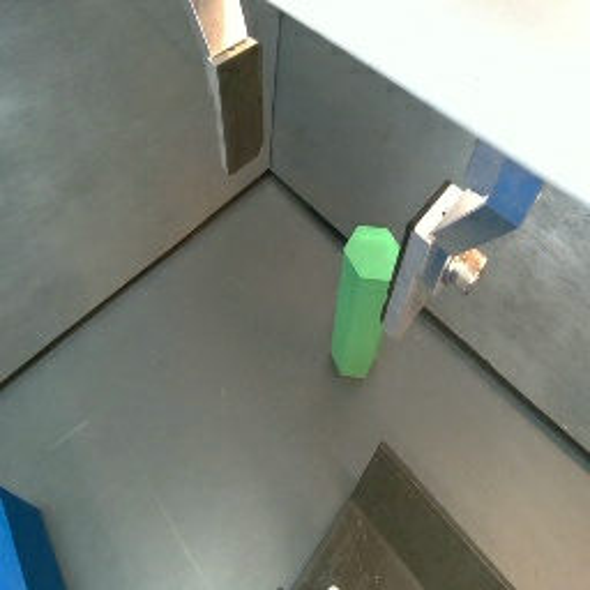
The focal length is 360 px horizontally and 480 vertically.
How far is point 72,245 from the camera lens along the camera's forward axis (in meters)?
0.32

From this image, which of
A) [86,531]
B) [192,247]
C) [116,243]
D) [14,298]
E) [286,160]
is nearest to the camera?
[86,531]

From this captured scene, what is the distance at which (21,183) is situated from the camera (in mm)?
302

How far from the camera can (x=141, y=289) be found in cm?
35.5

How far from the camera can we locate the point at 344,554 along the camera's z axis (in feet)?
0.80

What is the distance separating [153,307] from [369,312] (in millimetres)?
208

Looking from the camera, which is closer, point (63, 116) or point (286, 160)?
point (63, 116)

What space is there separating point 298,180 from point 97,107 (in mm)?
205

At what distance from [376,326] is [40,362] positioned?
11.40 inches

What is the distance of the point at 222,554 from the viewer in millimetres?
249

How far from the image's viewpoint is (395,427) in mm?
292

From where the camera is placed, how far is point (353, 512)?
25.6 centimetres

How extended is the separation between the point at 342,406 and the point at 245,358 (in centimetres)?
9.0

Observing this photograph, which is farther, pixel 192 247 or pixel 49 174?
pixel 192 247

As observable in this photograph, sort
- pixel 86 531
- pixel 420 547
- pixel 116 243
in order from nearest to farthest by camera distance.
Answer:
1. pixel 420 547
2. pixel 86 531
3. pixel 116 243

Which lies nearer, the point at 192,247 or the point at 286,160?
the point at 192,247

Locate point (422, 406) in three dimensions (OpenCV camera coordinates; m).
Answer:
(0.113, 0.068, 0.300)

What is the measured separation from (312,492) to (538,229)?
0.24 metres

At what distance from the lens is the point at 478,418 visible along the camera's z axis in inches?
11.63

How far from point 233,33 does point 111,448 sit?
0.25 metres

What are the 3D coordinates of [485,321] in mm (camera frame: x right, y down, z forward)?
(170, 15, 309)

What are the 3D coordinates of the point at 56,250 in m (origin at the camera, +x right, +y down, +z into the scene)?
(-0.205, -0.032, 0.317)

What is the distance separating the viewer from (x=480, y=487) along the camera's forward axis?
0.887 feet
